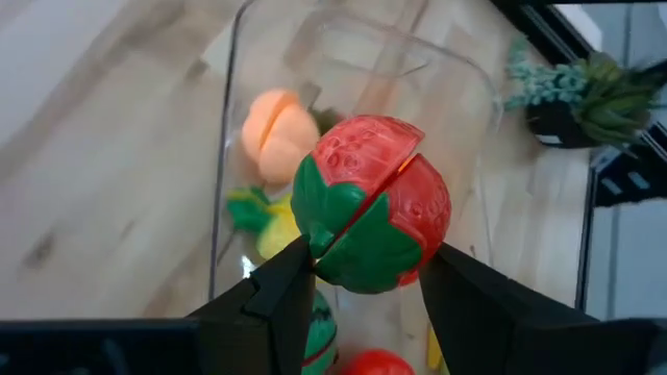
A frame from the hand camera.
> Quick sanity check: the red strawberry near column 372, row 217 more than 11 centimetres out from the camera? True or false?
False.
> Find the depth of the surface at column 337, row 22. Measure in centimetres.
About 30.7 centimetres.
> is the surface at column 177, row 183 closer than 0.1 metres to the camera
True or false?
False.
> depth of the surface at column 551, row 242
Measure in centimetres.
About 38.1 centimetres.
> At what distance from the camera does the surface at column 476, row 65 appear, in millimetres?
About 390 millimetres.
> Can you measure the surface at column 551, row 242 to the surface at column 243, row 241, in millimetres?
About 345 millimetres.
